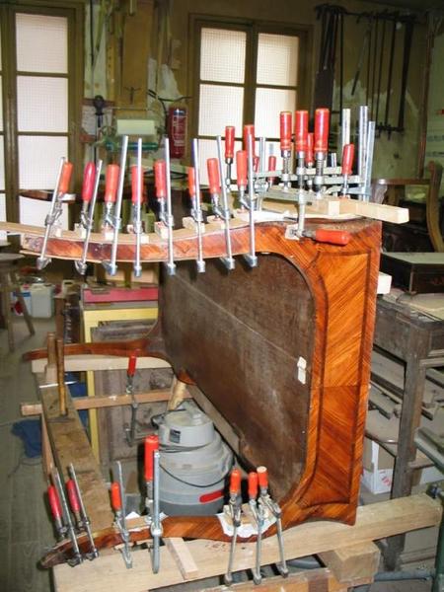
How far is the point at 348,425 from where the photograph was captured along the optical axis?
3.95ft

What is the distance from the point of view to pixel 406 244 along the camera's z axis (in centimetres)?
443

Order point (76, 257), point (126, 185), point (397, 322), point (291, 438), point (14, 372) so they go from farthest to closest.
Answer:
point (14, 372), point (126, 185), point (397, 322), point (291, 438), point (76, 257)

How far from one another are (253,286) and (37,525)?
6.02 ft

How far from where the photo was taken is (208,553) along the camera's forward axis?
1.17 m

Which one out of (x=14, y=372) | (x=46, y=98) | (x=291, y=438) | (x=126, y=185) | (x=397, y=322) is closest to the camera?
(x=291, y=438)

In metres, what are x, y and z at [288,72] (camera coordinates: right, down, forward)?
(0.73, -2.46, 6.24)

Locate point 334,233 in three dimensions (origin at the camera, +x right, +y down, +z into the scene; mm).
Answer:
(205, -114, 1032)

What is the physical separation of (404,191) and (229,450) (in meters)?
4.16

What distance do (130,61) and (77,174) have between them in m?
1.31

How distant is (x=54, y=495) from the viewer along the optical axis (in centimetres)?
126

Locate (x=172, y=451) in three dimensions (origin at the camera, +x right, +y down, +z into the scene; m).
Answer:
(-0.17, 0.53, 1.95)

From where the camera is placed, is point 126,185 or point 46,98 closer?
point 126,185

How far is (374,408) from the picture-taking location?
2287 millimetres

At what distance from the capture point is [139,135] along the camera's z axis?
3.78 metres

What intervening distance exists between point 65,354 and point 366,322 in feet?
4.84

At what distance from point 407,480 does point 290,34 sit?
17.6 feet

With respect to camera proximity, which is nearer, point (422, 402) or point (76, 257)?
point (76, 257)

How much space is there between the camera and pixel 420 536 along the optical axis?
2.20 meters

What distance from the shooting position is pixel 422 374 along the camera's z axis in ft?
6.27

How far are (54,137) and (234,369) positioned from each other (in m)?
4.88

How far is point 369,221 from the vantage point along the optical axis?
117cm

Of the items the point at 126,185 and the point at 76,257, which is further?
the point at 126,185
